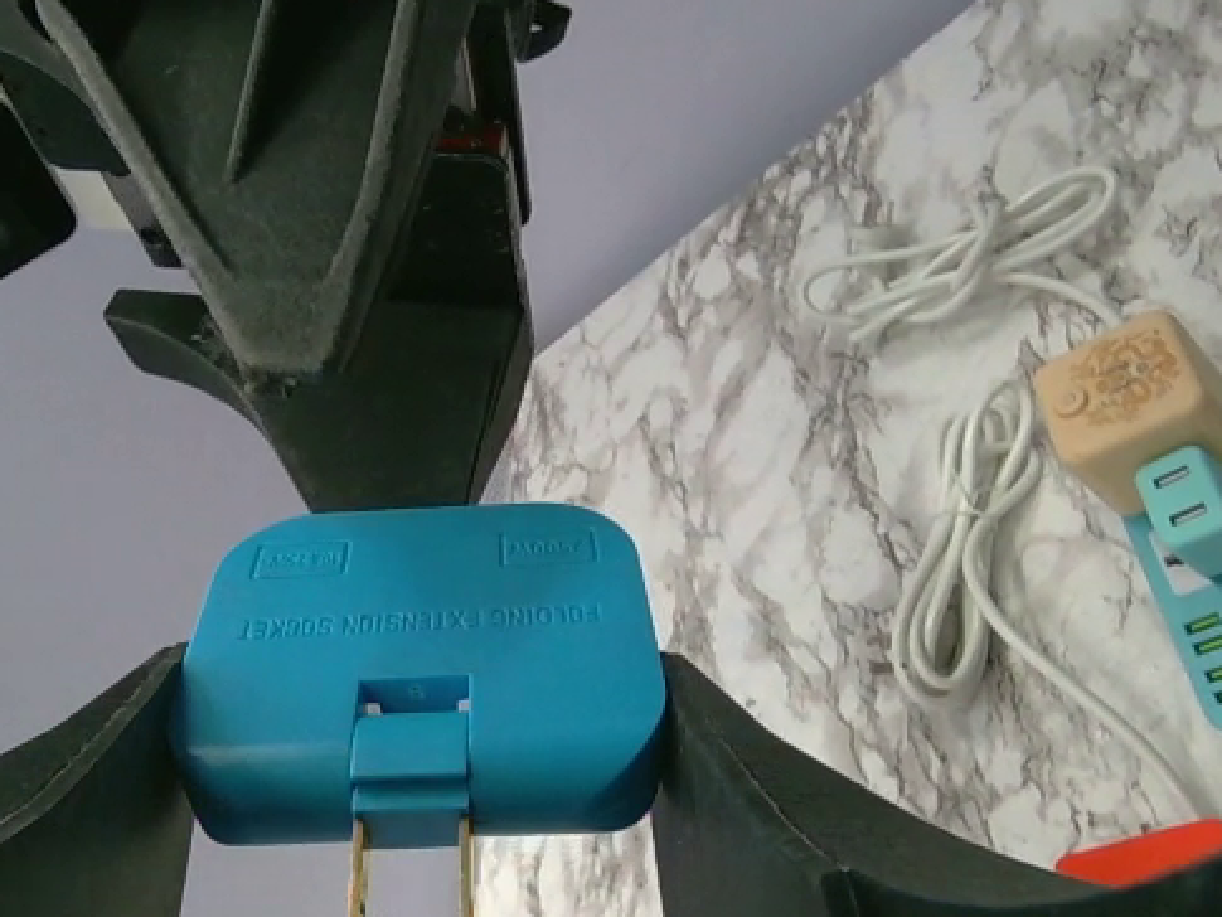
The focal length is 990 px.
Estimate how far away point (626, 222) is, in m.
0.911
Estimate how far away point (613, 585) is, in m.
0.139
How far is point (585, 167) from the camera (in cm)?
86.4
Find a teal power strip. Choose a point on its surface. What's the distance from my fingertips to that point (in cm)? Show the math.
Where the fingertips would meet: at (426, 679), depth ≈ 14.9 cm
Teal power strip: at (1200, 540), depth ≈ 37.1 cm
Forward = object depth − fingertip depth = 37.1 − 14.9 = 22.2 cm
Right of the fingertips ≈ 28.4 cm
Down from the fingertips ≈ -2.4 cm
Straight-line distance = √(forward² + right² + down²) = √(22.2² + 28.4² + (-2.4)²) = 36.1 cm
